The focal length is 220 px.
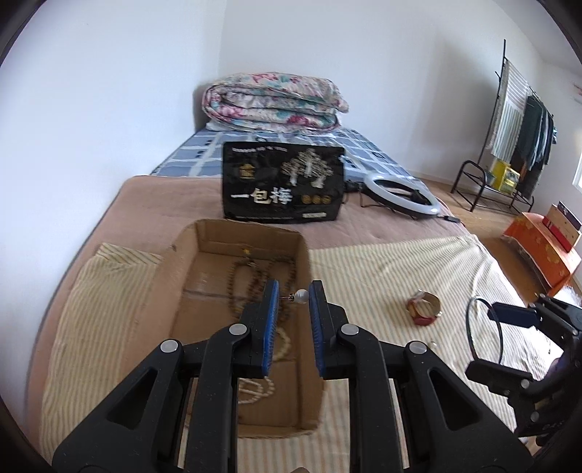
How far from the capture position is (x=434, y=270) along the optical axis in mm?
368

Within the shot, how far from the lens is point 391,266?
1.230ft

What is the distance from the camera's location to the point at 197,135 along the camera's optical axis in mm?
957

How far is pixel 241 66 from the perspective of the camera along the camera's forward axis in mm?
1204

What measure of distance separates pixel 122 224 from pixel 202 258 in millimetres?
217

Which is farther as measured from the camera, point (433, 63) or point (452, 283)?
point (433, 63)

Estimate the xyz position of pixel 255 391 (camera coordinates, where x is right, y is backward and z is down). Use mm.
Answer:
(-38, -184, 167)

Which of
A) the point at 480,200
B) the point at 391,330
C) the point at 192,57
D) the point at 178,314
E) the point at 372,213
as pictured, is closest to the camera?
the point at 178,314

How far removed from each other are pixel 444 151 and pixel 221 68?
80.70 inches

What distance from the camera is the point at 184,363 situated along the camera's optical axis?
0.202ft

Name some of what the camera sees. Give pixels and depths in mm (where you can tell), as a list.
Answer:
- wooden floor (483, 222): 1378 mm
- checked blue cover (204, 153): 755 mm
- clothes rack (524, 131)
- cardboard box (251, 237): 324 mm
- pearl earring (301, 295): 124 mm
- folded floral quilt (273, 98): 976 mm

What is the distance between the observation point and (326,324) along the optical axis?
82 millimetres

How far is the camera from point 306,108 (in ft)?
3.336

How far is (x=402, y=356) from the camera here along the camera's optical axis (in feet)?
0.205

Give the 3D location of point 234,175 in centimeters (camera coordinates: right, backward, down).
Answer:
(-10.1, -38.3, -9.6)

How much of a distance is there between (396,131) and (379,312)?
1.761 m

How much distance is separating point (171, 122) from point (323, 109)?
731mm

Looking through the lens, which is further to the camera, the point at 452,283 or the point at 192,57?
the point at 192,57
